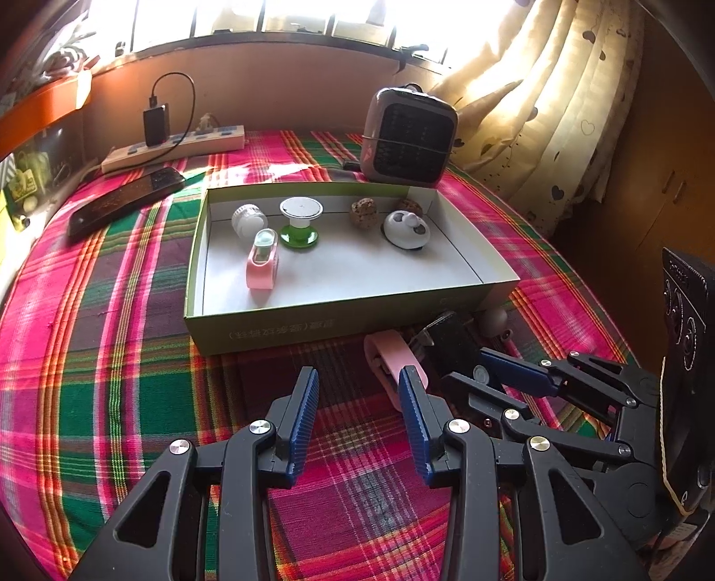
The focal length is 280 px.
Question: Which has the lower depth value, the green-based spool near [300, 221] or the pink clip near [393, 358]?
Answer: The pink clip.

Question: Straight-line distance, the power strip near [174, 148] to the small heater near [409, 136]?
Answer: Around 13.5 in.

Question: Teleop here, how wide is the white dome near [405, 228] so I can set the jaws?
Answer: Around 1.8 in.

Question: Pick the farther one: the white cap near [248, 219] or the white dome near [405, 228].
Answer: The white dome.

Question: How far from the camera would you say the small heater near [409, 136] is?
Answer: Around 11.4 in.

